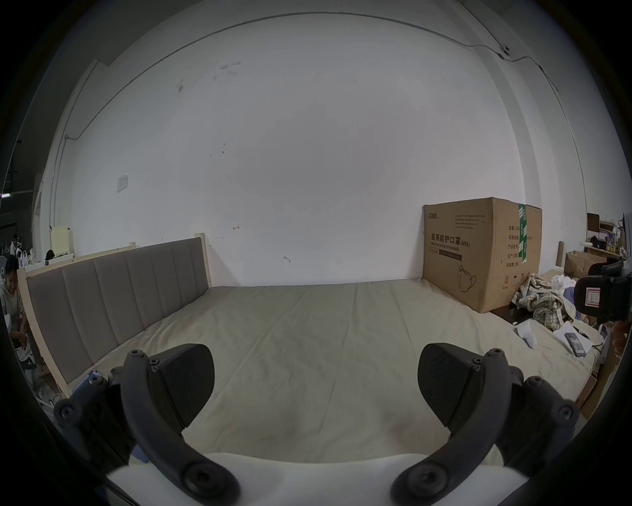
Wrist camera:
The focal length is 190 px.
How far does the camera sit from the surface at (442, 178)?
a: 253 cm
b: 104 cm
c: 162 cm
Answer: b
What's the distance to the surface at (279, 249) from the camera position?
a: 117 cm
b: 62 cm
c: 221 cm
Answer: a
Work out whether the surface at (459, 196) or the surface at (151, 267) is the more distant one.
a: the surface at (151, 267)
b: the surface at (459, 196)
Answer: b
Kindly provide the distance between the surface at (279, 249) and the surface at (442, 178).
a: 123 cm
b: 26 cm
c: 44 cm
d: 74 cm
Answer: a
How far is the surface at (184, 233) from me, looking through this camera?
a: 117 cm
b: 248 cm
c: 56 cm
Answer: a
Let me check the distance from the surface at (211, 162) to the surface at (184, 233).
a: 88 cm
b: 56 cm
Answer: b
